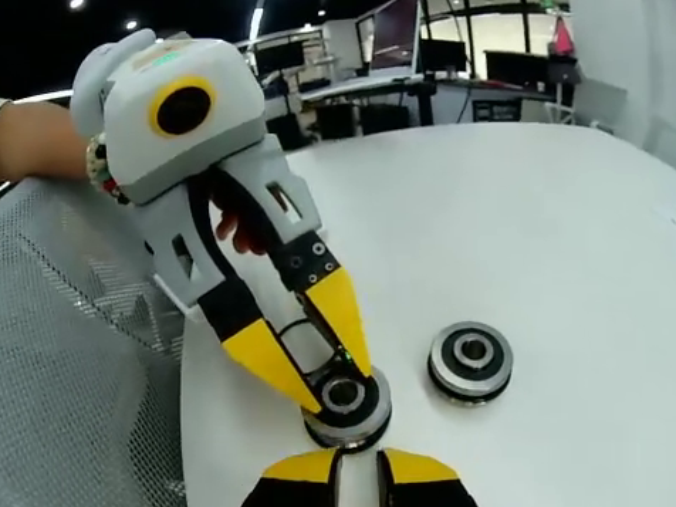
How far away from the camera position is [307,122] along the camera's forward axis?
3.225m

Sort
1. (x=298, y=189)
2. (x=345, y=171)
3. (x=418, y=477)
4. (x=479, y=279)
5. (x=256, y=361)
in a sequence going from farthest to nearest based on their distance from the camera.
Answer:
1. (x=345, y=171)
2. (x=479, y=279)
3. (x=298, y=189)
4. (x=256, y=361)
5. (x=418, y=477)

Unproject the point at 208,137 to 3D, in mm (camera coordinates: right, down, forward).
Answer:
(-49, -46, 101)

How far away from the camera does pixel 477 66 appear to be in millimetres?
2529

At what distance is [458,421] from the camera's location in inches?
4.60

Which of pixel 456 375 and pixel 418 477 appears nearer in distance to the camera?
pixel 418 477

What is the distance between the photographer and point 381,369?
5.88 inches

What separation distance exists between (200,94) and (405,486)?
144mm

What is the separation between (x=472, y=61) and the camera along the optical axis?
2.592 metres

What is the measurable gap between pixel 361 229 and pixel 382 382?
16.4cm

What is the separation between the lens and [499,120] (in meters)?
1.644

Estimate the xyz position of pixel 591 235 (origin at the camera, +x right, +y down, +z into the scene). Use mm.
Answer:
(241, -30, 214)

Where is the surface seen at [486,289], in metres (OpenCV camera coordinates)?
(0.100, 0.021, 0.183)

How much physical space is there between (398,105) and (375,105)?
0.239 meters

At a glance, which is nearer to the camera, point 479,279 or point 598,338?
point 598,338

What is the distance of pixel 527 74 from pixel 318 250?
8.981ft

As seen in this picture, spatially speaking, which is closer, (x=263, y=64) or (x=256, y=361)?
(x=256, y=361)

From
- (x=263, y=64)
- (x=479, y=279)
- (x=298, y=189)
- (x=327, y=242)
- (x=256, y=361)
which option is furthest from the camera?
(x=263, y=64)

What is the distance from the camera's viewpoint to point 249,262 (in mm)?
261

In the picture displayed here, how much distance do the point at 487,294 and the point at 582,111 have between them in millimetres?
2205

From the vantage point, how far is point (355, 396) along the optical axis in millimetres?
121

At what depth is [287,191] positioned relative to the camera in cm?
13.5

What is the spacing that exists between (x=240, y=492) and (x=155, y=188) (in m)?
0.142
